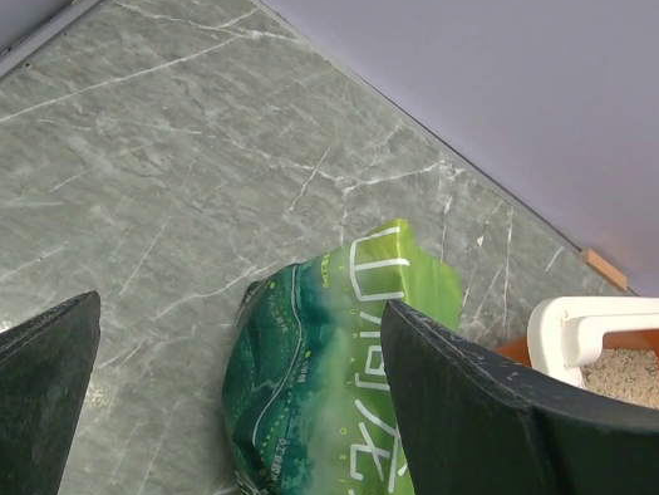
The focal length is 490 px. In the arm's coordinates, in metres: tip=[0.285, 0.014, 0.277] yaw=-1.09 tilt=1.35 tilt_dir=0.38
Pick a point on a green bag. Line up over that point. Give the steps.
Green bag: at (309, 416)
Going straight down, the gripper lands at: (104, 410)
Error right in the picture ≈ 0.097 m
Error up in the picture ≈ -0.013 m
Picture right, in the arm's axes = (cos(yaw), sin(yaw)) = (cos(-1.09), sin(-1.09)) = (0.462, -0.887)
Picture up, in the arm's axes = (-sin(yaw), cos(yaw)) = (0.887, 0.462)
Move = error right * picture right + error up * picture up = 0.097 * (0.462, -0.887) + (-0.013) * (0.887, 0.462) = (0.033, -0.092) m
New position = tip + move = (0.285, 0.014) + (0.033, -0.092) = (0.318, -0.078) m
Length of the move = sqrt(0.033^2 + (-0.092)^2) = 0.098 m
Lined up already (within 0.02 m)? 0.098 >= 0.02, so no
